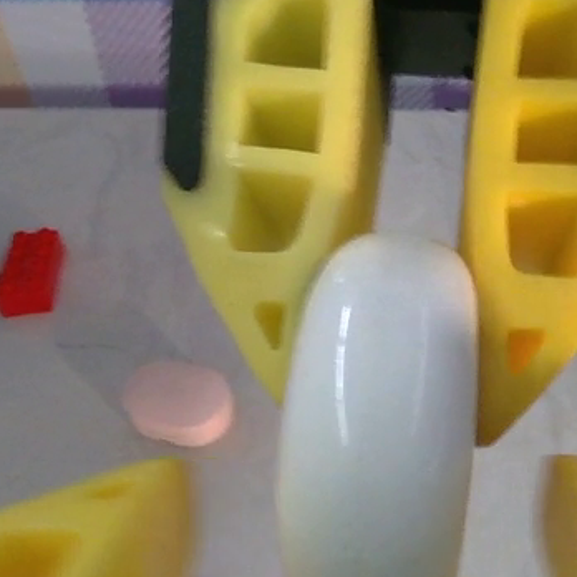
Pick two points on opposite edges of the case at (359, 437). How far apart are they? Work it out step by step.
True span ≈ 1.9 cm
Endpoints: (281, 432), (473, 446)
Apparent span = √((473 - 281)² + (446 - 432)²) = 193 px
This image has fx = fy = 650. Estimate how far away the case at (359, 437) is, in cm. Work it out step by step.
Distance from the camera = focal length × true span / apparent span = 650 × 1.9 / 193 = 6.4 cm
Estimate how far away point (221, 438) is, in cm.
35.4
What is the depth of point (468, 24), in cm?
12.3
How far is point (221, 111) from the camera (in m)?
0.085
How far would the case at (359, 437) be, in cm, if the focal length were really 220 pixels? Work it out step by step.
Distance from the camera = focal length × true span / apparent span = 220 × 1.9 / 193 = 2.2 cm
